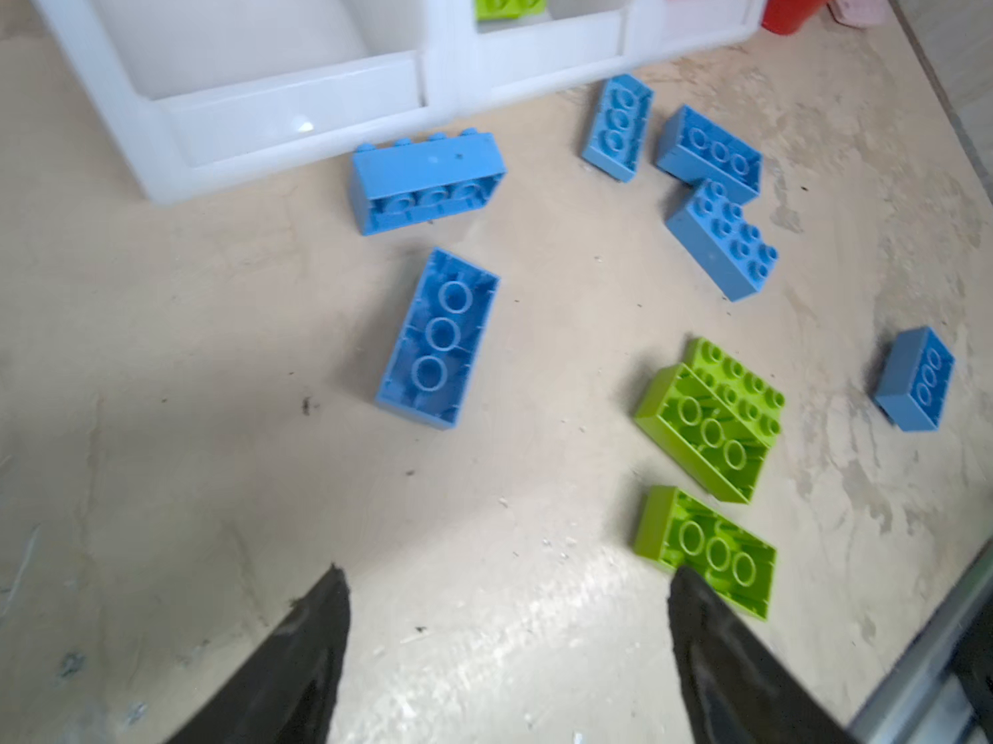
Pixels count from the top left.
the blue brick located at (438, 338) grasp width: 31 millimeters
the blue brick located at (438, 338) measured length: 64 millimeters
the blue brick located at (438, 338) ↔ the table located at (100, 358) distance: 116 millimeters
